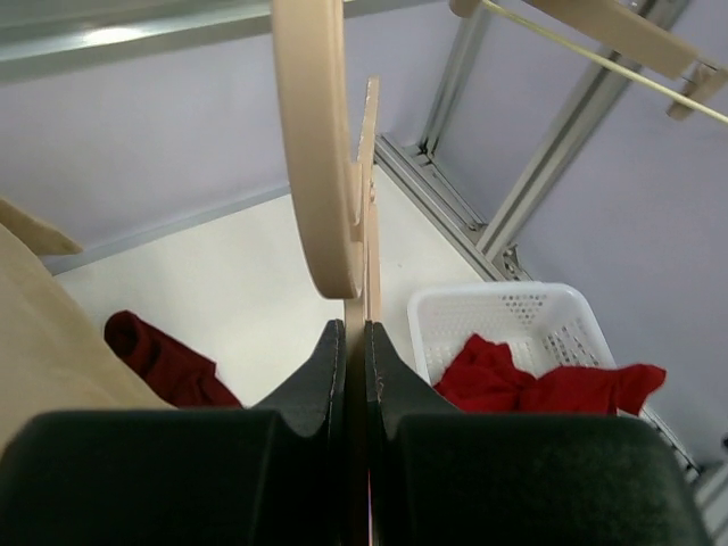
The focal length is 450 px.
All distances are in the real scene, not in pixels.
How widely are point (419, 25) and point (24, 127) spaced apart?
1.800ft

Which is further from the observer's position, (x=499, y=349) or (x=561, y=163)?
(x=499, y=349)

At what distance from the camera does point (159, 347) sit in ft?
1.90

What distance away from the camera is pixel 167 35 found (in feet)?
0.58

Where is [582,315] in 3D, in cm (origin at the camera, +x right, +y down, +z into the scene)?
(30.5, 5.4, 61.8)

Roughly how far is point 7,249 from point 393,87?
601mm

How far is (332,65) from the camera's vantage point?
67 mm

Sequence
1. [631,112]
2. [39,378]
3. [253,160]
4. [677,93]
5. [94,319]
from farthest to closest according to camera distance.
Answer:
[253,160] → [94,319] → [631,112] → [677,93] → [39,378]

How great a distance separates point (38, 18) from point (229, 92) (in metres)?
0.47

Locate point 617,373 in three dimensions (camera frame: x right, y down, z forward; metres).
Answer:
(0.286, 0.110, 0.501)

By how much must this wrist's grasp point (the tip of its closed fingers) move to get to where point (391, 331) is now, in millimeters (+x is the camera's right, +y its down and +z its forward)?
(41, 63, 522)

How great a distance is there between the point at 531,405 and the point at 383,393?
483mm

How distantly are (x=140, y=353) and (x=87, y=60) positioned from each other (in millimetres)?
471

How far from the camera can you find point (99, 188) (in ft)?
1.96

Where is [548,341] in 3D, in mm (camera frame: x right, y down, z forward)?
(280, 99, 674)

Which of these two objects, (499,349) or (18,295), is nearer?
(18,295)

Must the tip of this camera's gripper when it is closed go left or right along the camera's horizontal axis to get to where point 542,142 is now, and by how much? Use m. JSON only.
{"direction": "right", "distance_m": 0.220}

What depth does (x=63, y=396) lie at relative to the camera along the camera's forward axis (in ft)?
1.33

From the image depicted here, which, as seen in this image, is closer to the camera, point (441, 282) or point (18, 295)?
point (18, 295)

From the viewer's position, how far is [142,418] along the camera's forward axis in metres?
0.03

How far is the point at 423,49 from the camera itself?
73.0 centimetres

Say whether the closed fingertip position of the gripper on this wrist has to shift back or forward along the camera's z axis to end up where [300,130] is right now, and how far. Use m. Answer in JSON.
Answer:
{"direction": "back", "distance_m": 0.078}

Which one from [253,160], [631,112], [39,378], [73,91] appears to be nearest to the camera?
[39,378]

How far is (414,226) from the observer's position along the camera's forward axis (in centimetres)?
78.9

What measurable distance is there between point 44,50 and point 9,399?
26.8 centimetres

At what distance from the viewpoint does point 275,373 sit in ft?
2.00

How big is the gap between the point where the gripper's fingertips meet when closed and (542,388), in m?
0.44
